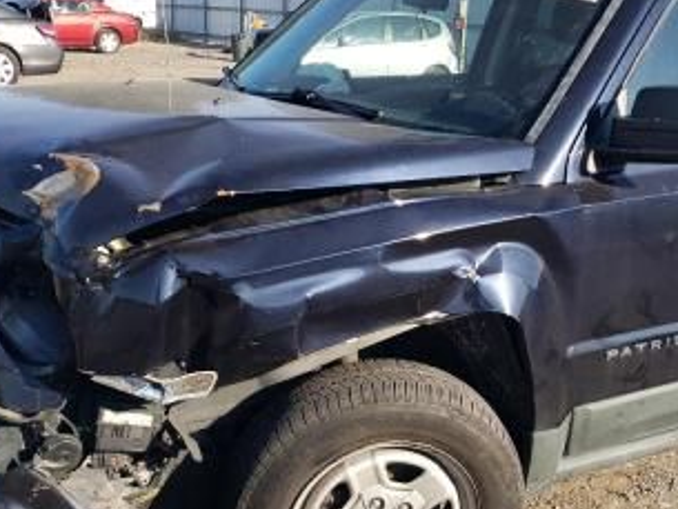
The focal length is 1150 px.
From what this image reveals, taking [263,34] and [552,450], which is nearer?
[552,450]

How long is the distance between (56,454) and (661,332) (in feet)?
6.10

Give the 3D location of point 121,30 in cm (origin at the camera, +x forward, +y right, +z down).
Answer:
(2937, -537, -555)

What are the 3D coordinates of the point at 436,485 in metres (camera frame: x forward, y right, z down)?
(3.21, 0.28, 0.66)

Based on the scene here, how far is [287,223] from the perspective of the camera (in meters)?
2.93

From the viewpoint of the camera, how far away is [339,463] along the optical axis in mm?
3071

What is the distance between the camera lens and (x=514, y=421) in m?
3.42

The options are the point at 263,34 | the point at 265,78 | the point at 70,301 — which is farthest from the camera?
the point at 263,34

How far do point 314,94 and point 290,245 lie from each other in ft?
4.09

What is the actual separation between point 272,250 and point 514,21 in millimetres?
1357

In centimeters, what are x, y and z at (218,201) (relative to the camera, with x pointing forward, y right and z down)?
(289, -30, -13)

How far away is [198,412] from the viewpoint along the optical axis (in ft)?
9.69

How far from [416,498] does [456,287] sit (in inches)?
24.5

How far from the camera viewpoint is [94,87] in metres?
4.19

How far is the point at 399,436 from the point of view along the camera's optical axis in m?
3.09

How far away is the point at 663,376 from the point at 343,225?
51.3 inches

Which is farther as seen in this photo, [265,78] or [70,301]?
[265,78]

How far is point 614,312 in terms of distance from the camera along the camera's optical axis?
3.41 m

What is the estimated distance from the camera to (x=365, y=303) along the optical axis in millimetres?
2968

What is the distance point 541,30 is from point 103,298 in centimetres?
172

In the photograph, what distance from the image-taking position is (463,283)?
307cm

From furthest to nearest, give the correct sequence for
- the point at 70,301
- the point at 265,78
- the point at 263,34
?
the point at 263,34 > the point at 265,78 > the point at 70,301
